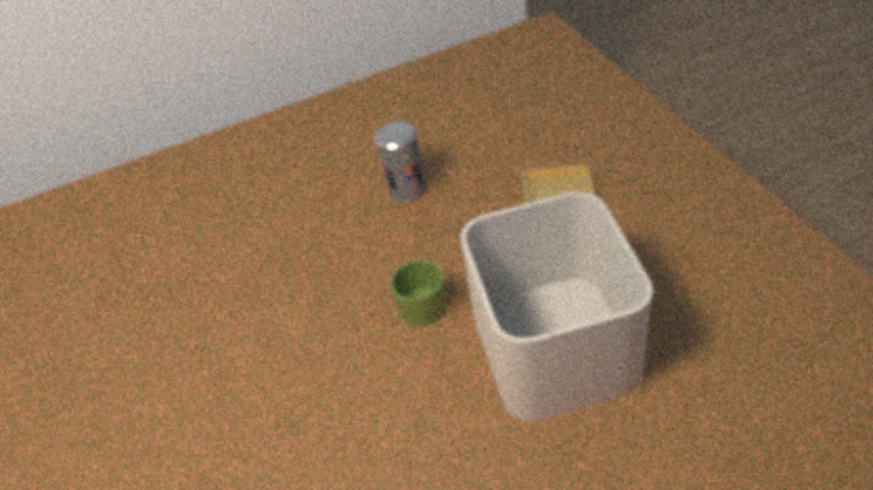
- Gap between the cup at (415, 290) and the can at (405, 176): 19.0 centimeters
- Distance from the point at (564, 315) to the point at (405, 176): 35.5 centimeters
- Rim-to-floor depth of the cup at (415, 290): 5.5 centimeters
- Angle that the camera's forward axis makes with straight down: 45°
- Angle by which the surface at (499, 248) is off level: 90°
